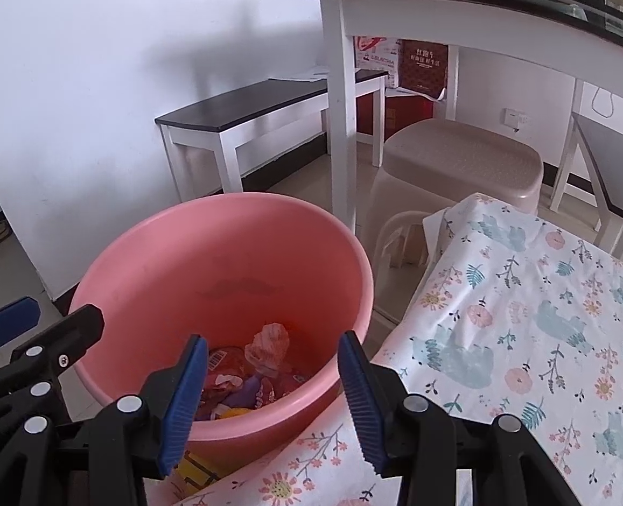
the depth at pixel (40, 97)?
roughly 21.5 inches
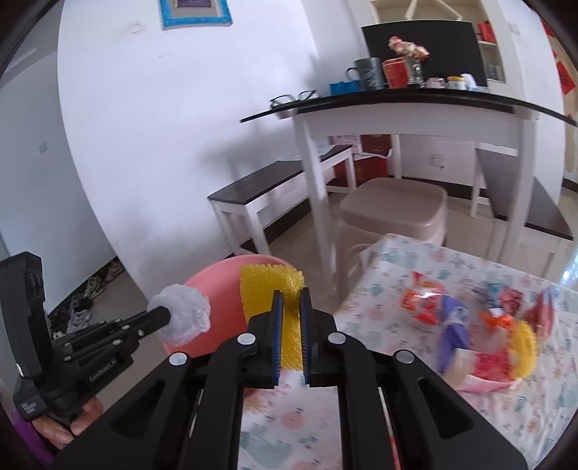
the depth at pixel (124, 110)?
roughly 24.2 inches
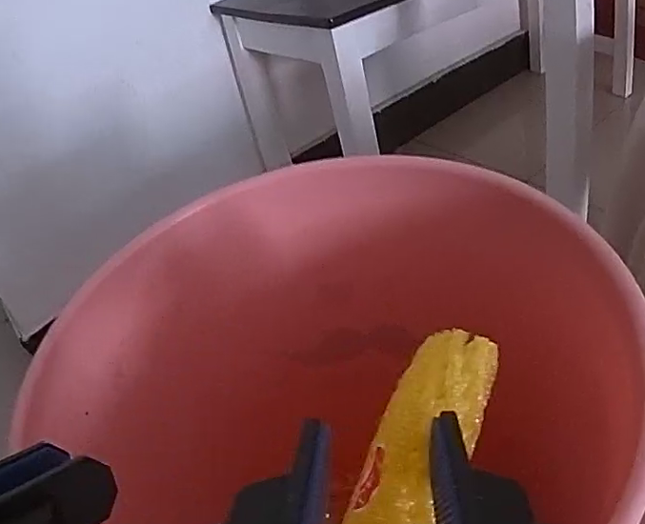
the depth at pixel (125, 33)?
roughly 32.4 inches
